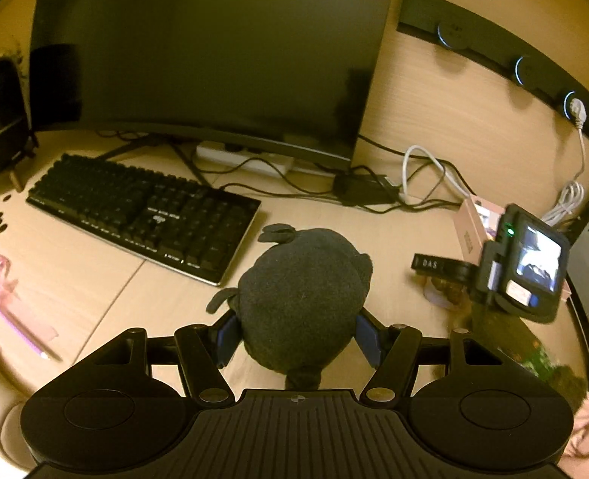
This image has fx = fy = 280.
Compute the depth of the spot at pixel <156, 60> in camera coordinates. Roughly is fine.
32 centimeters.
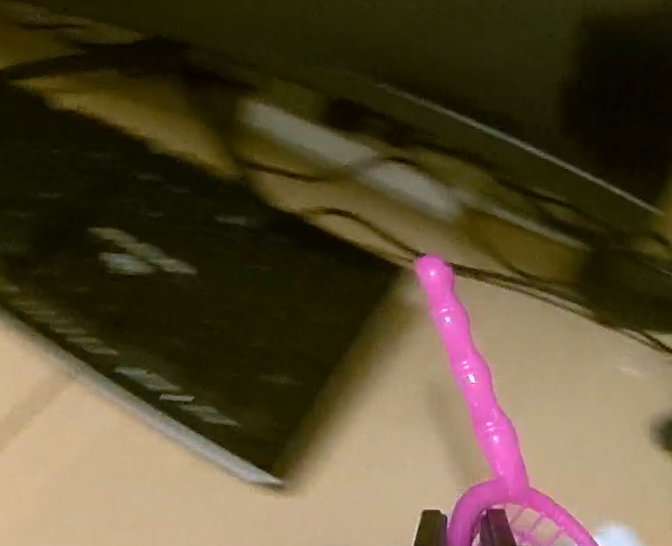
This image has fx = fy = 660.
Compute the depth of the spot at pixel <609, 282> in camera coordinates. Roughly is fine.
40 centimeters.
